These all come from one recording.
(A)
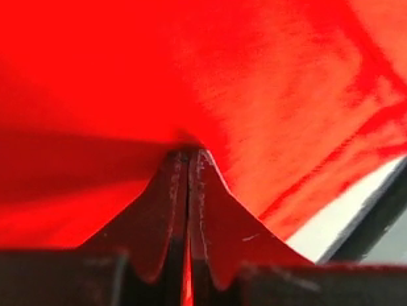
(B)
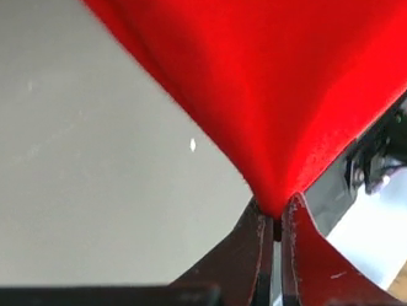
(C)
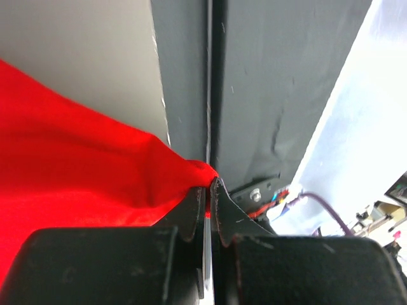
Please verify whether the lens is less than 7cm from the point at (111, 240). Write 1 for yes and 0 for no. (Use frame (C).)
1
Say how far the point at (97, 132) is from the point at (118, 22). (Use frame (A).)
Roughly 3.2cm.
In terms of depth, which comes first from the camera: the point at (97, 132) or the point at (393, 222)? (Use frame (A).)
The point at (97, 132) is nearer.
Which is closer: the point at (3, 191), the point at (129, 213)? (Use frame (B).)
The point at (3, 191), it seems.
